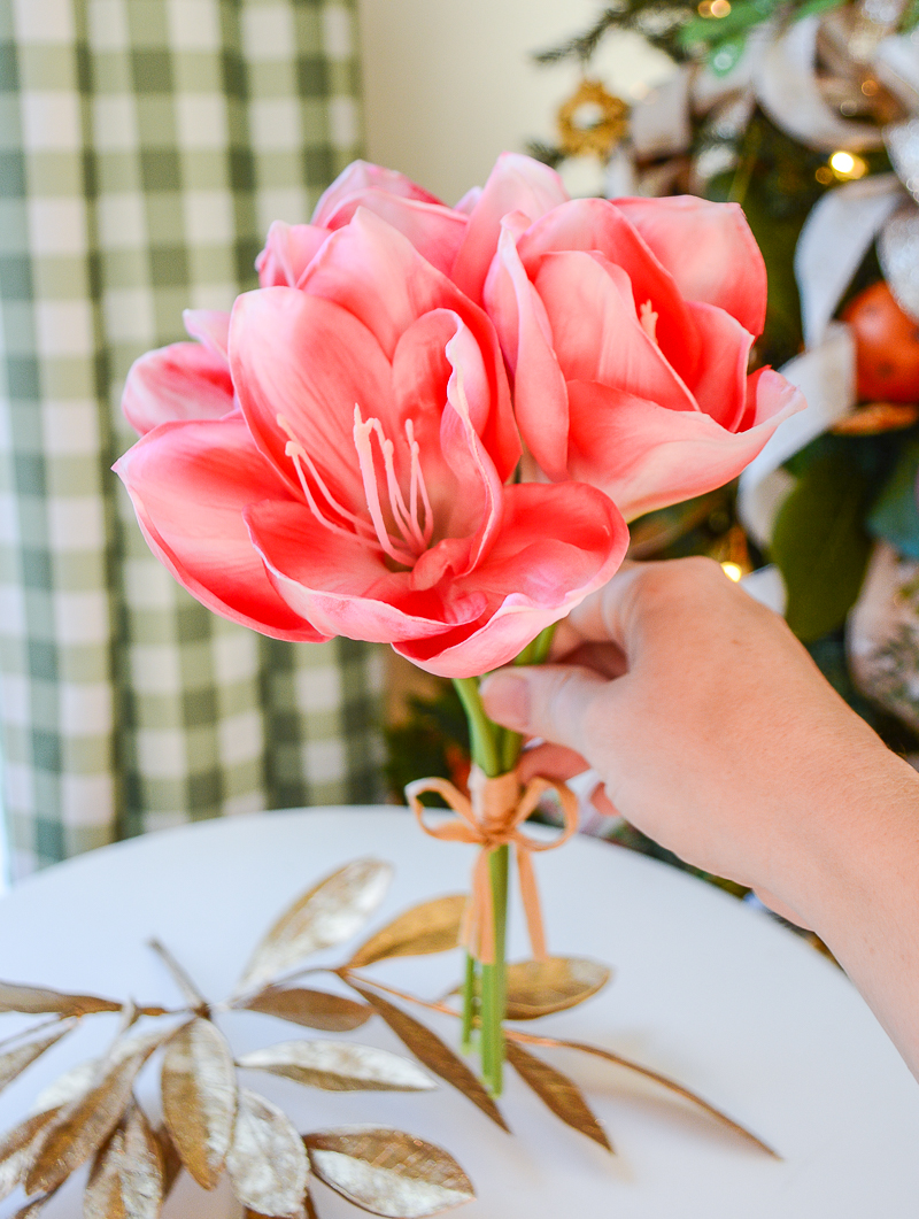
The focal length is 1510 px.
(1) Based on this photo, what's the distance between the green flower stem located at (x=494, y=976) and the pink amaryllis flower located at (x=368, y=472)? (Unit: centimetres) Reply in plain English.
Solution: A string stretched from the green flower stem located at (x=494, y=976) to the pink amaryllis flower located at (x=368, y=472) would measure 24.3 cm.
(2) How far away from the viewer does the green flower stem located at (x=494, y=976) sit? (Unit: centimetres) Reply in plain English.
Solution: Relative to the camera, the green flower stem located at (x=494, y=976) sits at a depth of 61.9 cm.
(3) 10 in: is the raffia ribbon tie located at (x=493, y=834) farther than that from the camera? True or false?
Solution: true
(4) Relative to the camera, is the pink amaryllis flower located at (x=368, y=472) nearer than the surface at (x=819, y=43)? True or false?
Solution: true
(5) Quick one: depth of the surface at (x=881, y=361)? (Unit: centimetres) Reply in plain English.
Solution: The distance between the lens and the surface at (x=881, y=361) is 77.9 cm.
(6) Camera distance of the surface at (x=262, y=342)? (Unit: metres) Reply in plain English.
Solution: The camera is separated from the surface at (x=262, y=342) by 0.487 m.
